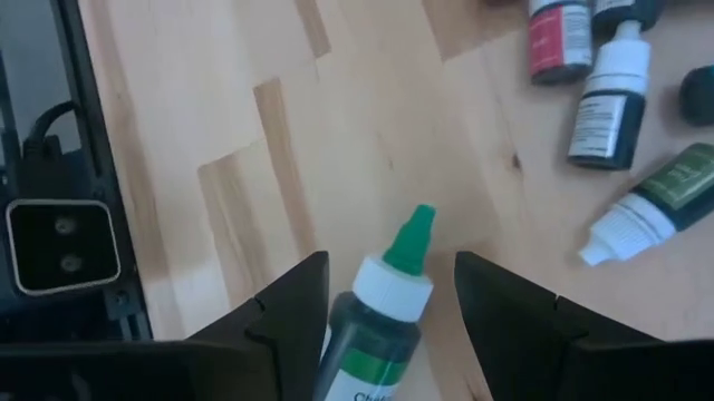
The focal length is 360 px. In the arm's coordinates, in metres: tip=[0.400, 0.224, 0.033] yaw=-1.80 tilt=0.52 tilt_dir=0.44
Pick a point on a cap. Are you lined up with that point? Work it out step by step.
Cap: at (393, 287)
Going straight down, the gripper lands at: (406, 257)
Gap right in the image ≈ -0.003 m
Gap up in the image ≈ -0.010 m
Image right, in the arm's axes = (cos(yaw), sin(yaw)) = (cos(-1.80), sin(-1.80)) = (-0.227, -0.974)
Image up, in the arm's axes = (-sin(yaw), cos(yaw)) = (0.974, -0.227)
Move = gap right × image right + gap up × image up = -0.003 × (-0.227, -0.974) + (-0.010) × (0.974, -0.227) = (-0.009, 0.005) m
New position = tip + move = (0.400, 0.224) + (-0.009, 0.005) = (0.391, 0.229) m
Length of the move = √((-0.009)² + 0.005²) = 0.010 m
Lined up (within 0.02 m)? 0.010 < 0.02, so yes
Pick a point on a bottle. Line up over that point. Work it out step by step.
Bottle: at (375, 313)
Going straight down, the gripper lands at: (406, 257)
Gap right in the image ≈ -0.009 m
Gap up in the image ≈ -0.019 m
Image right, in the arm's axes = (cos(yaw), sin(yaw)) = (cos(-1.80), sin(-1.80)) = (-0.227, -0.974)
Image up, in the arm's axes = (-sin(yaw), cos(yaw)) = (0.974, -0.227)
Move = gap right × image right + gap up × image up = -0.009 × (-0.227, -0.974) + (-0.019) × (0.974, -0.227) = (-0.016, 0.013) m
New position = tip + move = (0.400, 0.224) + (-0.016, 0.013) = (0.384, 0.237) m
Length of the move = √((-0.016)² + 0.013²) = 0.021 m
Lined up already (within 0.02 m)? 0.021 ≥ 0.02, so no
